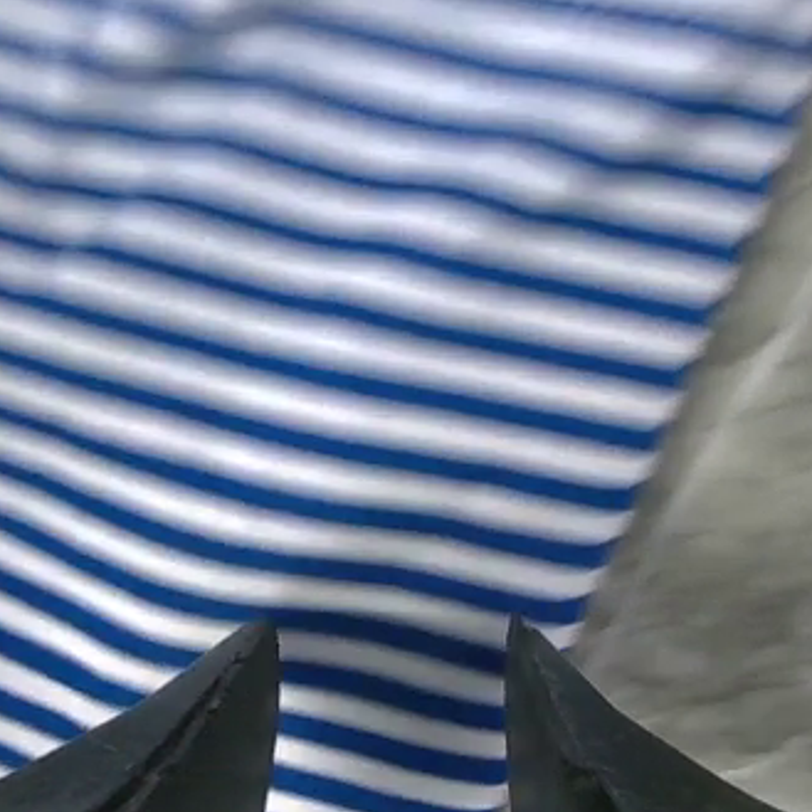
- After the wrist spins the camera 360 degrees about its viewing axis, where does the striped fabric at [124, 299] appear, left or right?
[A] right
[B] left
- B
- If someone accidentally deleted half the image and the part of the striped fabric at [124, 299] vanished, which half went, right or left?
[A] left
[B] right
- A
